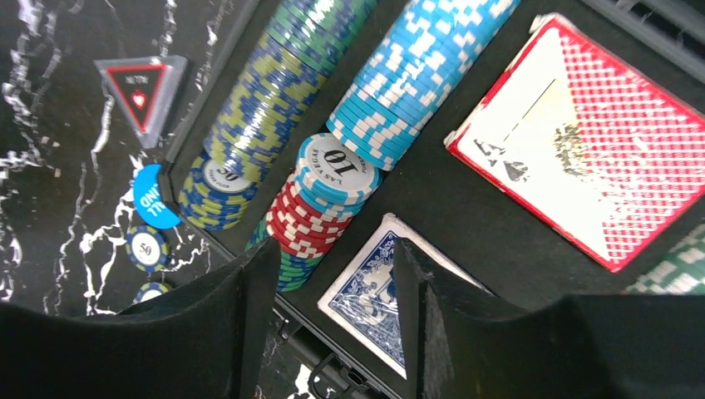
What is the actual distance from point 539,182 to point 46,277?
412 millimetres

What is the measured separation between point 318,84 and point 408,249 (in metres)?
0.095

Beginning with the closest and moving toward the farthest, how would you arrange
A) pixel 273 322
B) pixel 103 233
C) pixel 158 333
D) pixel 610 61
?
1. pixel 158 333
2. pixel 610 61
3. pixel 273 322
4. pixel 103 233

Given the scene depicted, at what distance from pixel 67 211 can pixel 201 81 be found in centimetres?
17.6

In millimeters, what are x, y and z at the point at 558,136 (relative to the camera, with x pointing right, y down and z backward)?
(84, -27, -147)

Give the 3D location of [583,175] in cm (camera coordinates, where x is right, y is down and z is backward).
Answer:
(9.5, -1.1, -14.7)

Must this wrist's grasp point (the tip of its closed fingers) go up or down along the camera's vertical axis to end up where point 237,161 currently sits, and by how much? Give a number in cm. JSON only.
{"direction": "up", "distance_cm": 3.8}

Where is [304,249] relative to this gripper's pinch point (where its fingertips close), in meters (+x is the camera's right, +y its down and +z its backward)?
(-0.017, 0.006, -0.033)

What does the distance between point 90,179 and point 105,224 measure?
1.50 inches

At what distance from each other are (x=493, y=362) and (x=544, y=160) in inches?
4.89

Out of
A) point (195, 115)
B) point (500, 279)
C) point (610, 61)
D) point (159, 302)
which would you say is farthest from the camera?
point (195, 115)

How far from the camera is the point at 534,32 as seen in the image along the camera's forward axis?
0.475 feet

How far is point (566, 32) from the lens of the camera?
139mm

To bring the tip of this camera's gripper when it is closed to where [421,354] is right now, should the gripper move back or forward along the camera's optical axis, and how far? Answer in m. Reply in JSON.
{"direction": "back", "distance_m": 0.069}

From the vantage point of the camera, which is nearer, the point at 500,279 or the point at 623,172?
the point at 623,172

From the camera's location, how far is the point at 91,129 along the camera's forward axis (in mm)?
283

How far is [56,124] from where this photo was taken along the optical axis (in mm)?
292

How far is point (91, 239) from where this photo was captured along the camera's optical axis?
30.6cm

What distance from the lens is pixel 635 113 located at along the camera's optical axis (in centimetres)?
13.9

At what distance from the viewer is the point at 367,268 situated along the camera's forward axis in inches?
7.12

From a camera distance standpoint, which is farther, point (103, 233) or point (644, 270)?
point (103, 233)

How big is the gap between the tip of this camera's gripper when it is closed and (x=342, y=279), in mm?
43

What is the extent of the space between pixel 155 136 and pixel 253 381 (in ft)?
0.734

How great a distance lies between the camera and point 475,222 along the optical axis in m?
0.169

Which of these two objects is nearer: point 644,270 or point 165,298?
point 165,298

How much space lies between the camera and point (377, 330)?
187 mm

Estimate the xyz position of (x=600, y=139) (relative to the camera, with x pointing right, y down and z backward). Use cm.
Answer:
(9.9, -2.6, -14.3)
